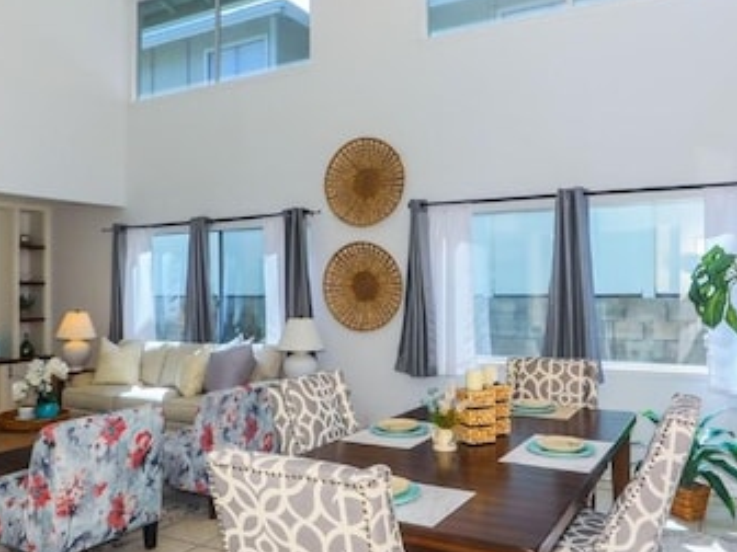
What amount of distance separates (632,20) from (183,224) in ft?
14.8

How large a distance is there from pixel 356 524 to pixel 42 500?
217 cm

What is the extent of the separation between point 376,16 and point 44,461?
439 centimetres

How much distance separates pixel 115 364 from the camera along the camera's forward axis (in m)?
6.26

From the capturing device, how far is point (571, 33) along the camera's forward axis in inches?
194

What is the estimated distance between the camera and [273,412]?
297 cm

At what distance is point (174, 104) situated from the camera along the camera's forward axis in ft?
22.8

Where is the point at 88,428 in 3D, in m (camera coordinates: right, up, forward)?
(-1.34, -0.73, 3.17)

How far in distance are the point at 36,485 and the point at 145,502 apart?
0.62m

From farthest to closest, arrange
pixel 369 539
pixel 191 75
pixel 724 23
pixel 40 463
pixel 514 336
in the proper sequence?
pixel 191 75, pixel 514 336, pixel 724 23, pixel 40 463, pixel 369 539

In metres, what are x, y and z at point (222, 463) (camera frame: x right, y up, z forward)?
(-0.37, -0.47, 1.69)

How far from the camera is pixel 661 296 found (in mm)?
4658

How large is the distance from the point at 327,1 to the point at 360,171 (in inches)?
64.2

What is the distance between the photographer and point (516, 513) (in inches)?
77.3

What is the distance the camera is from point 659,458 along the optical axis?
2.14 meters

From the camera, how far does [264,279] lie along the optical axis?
629cm

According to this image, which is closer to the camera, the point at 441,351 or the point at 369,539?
the point at 369,539

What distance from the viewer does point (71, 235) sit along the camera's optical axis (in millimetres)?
7826

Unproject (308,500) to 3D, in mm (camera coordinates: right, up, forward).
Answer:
(-143, -532, 1586)

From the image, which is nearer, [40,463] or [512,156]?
[40,463]

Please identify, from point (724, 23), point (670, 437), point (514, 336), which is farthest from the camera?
point (514, 336)

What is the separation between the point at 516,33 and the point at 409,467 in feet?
12.6

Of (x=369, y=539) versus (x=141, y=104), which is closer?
(x=369, y=539)
